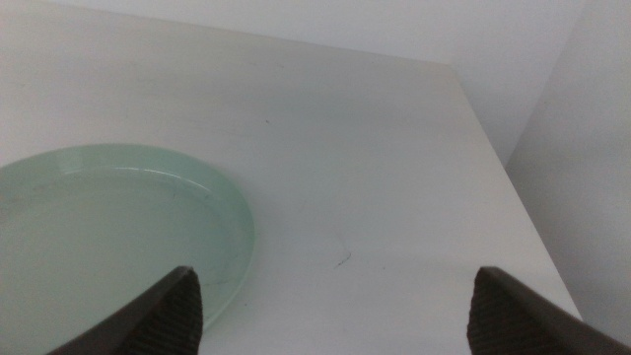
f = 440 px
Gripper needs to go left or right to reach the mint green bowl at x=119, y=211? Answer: My answer: left.
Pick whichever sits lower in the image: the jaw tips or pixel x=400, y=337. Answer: In the image, pixel x=400, y=337 appears lower than the jaw tips.
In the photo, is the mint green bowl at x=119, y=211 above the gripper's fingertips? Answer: Yes.
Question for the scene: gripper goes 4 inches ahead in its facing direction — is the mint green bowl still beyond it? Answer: yes
